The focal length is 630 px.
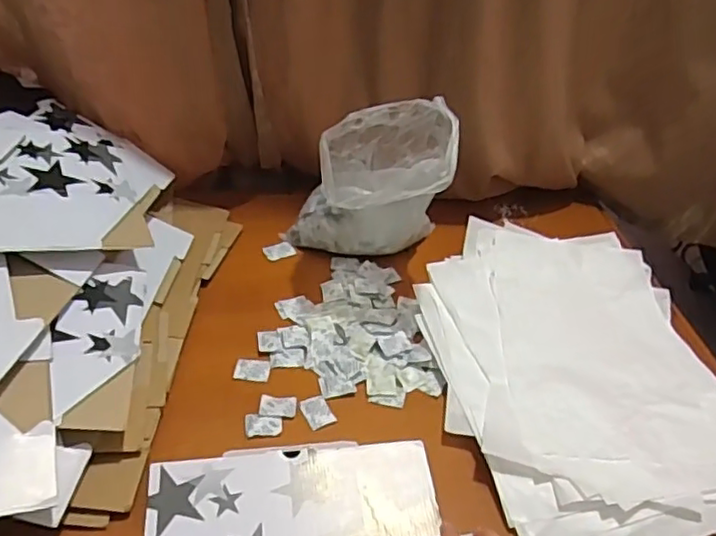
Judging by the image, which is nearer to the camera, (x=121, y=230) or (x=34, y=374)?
(x=34, y=374)

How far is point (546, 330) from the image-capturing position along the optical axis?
0.798m

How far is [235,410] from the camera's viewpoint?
0.688 meters

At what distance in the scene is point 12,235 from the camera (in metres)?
0.655

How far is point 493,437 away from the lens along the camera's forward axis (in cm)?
65.6

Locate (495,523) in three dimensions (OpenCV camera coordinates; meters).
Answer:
(0.135, 0.251, 0.616)

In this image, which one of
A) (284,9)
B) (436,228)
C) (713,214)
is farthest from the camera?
(713,214)

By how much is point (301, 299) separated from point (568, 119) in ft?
1.613

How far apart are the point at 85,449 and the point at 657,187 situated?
936 millimetres

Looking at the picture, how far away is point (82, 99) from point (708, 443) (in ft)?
2.840

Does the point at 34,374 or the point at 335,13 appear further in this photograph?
the point at 335,13

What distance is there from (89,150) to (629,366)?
71.2cm

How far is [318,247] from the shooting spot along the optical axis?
89.0 cm

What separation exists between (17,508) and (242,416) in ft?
0.749

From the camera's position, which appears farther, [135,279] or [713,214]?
[713,214]

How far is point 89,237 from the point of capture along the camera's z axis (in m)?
0.695

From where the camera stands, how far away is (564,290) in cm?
84.2

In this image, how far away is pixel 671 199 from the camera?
1.075 m

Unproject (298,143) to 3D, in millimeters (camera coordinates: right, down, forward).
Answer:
(-91, -191, 963)

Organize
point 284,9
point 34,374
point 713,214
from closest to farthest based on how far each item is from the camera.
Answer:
1. point 34,374
2. point 284,9
3. point 713,214

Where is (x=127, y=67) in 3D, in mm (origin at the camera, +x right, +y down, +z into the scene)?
(-304, -264, 827)

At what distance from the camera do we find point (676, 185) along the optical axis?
3.454ft
